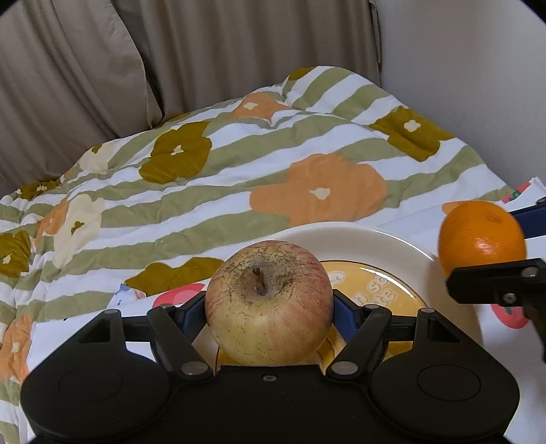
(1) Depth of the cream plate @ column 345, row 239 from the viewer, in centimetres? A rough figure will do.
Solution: Somewhere near 19cm.
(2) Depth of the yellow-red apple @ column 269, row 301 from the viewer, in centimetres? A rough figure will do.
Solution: Somewhere near 11cm.
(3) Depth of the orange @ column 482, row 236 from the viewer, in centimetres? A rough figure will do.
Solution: Somewhere near 9cm.
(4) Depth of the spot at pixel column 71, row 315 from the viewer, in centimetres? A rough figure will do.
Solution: Somewhere near 45cm.
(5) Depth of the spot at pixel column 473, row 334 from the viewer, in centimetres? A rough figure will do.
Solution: Somewhere near 11cm.
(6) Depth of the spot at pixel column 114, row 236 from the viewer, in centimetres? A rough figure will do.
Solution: Somewhere near 57cm.
